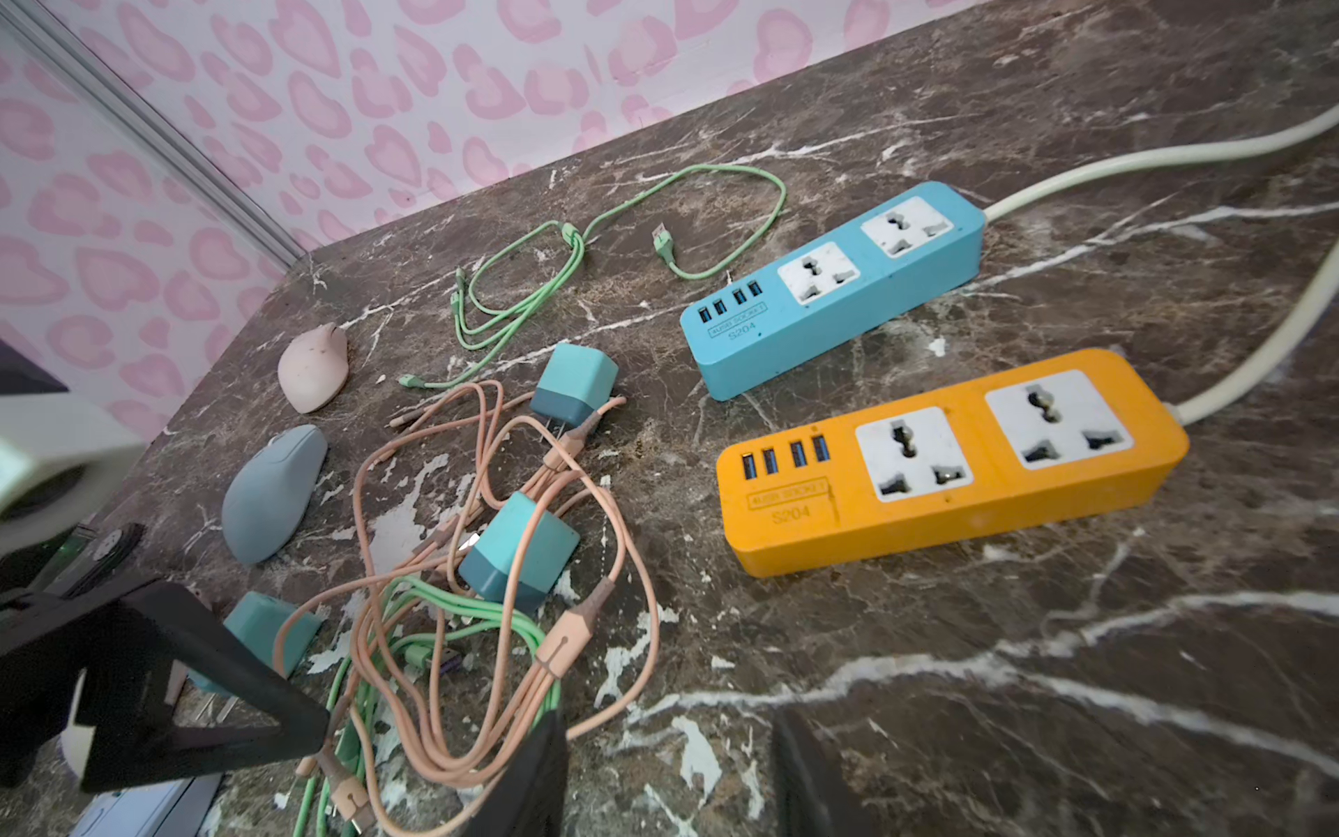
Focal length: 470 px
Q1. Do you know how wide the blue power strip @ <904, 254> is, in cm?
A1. Around 5.6 centimetres across.

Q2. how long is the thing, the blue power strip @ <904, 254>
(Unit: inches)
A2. About 6.3 inches, I think.

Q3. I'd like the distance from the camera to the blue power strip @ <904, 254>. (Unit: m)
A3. About 0.240 metres from the camera.

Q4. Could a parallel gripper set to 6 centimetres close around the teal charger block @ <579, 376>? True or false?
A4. True

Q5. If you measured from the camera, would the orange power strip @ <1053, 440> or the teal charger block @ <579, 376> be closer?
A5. Closer: the orange power strip

